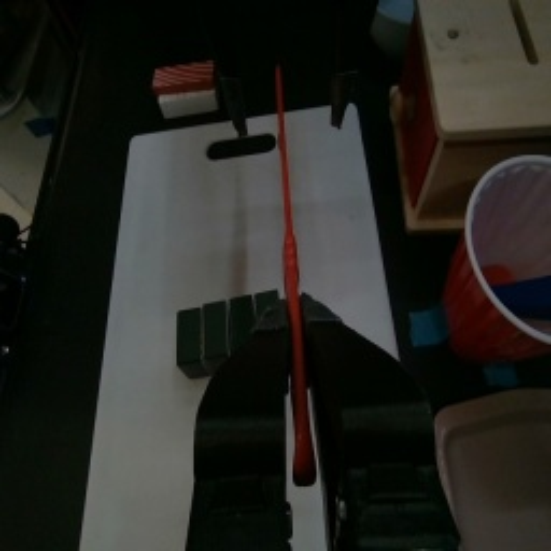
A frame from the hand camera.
Camera distance of the surface at (212, 272)? (Unit: inches) Answer in JSON.
Answer:
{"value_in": 13.4}
Camera distance of the surface at (149, 291)? (Unit: inches) Answer in JSON.
Answer:
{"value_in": 13.4}
Camera distance of the surface at (330, 250)? (Unit: inches) Answer in JSON.
Answer:
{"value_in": 13.3}
Camera distance of the surface at (517, 239)? (Unit: inches) Answer in JSON.
Answer:
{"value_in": 10.3}
Camera distance of the surface at (72, 61)? (Unit: inches) Answer in JSON.
Answer:
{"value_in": 18.9}
Camera distance of the surface at (121, 100)? (Unit: inches) Answer in JSON.
Answer:
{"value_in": 17.6}
From this vantage point, how far off is the surface at (37, 334)? (Unit: inches) Answer in JSON.
Answer:
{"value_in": 13.2}
Say how far the surface at (121, 100) is from the surface at (517, 239). (Unit: inches) Answer in JSON.
Answer:
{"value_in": 18.3}
